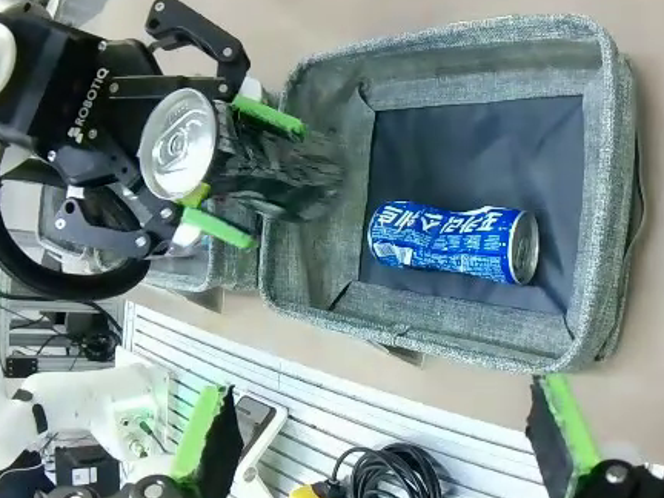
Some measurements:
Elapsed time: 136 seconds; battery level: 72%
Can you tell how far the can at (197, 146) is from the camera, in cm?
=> 24.6 cm
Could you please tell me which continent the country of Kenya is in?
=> Africa
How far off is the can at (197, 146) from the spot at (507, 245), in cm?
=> 21.5 cm
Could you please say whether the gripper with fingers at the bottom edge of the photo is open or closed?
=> The gripper at the bottom edge is open, with its fingers spread wide apart.
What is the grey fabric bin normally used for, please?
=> Storing or holding items
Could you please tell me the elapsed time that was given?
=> The elapsed time is 136 seconds.
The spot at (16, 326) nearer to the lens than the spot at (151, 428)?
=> No
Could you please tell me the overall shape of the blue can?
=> Roughly cylindrical
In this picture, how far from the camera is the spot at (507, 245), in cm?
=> 35.6 cm
